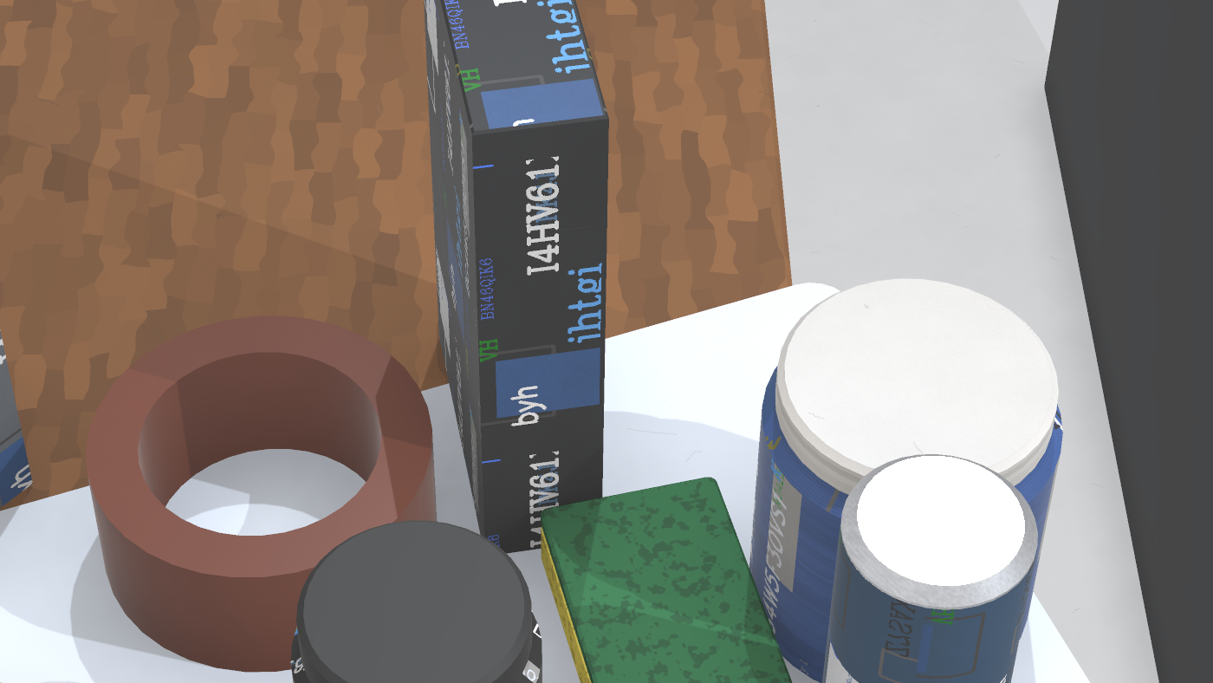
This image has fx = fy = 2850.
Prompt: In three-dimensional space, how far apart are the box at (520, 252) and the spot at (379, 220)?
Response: 0.21 m

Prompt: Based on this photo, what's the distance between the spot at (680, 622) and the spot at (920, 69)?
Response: 1.60 m

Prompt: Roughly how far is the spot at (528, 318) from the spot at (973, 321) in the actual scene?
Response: 0.13 m

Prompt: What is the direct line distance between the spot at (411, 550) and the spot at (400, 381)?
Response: 0.14 m

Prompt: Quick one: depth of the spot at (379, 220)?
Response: 1.03 m

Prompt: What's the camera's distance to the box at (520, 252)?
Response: 0.82 m

